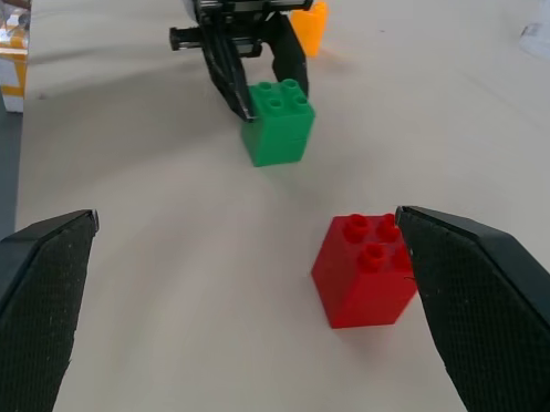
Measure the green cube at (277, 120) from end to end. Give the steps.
Actual size ≈ 4.8 cm
Edge pixels: (274, 82), (281, 163)
Apparent size = √((281 - 274)² + (163 - 82)²) = 81 px
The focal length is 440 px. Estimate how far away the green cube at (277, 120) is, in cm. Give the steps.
Depth = focal length · actual size / apparent size = 440 · 4.8 / 81 = 26.1 cm
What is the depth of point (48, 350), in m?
0.073
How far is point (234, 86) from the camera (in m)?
0.260
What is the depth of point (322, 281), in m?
0.193
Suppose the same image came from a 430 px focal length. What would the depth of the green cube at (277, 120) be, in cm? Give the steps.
Depth = focal length · actual size / apparent size = 430 · 4.8 / 81 = 25.5 cm
